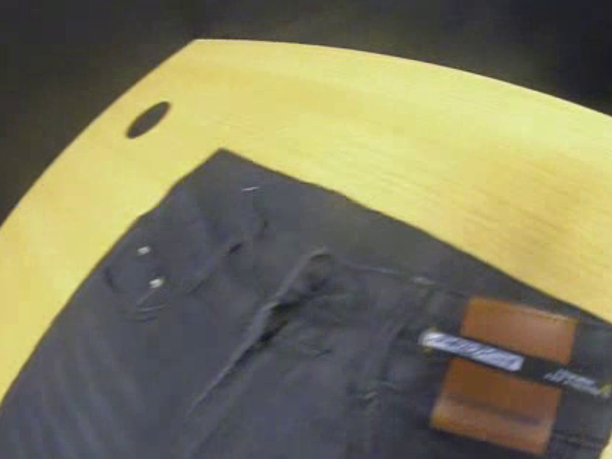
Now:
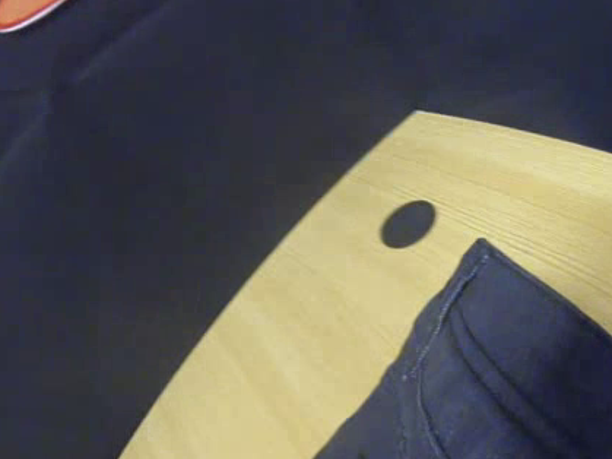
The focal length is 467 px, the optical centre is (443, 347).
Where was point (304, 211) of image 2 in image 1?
[87, 127]
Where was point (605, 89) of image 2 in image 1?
[389, 22]
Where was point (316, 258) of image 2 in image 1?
[82, 161]
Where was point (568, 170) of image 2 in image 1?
[286, 65]
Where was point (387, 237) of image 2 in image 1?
[133, 135]
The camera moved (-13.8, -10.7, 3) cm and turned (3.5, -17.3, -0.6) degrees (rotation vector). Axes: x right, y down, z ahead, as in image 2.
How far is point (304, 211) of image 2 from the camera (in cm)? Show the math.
Same point in image 1: (87, 127)
Lens distortion: too large to triangulate
Estimated depth: about 47.2 cm
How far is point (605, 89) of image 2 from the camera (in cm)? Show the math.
Same point in image 1: (389, 22)
Lens distortion: too large to triangulate
Estimated depth: about 54.5 cm
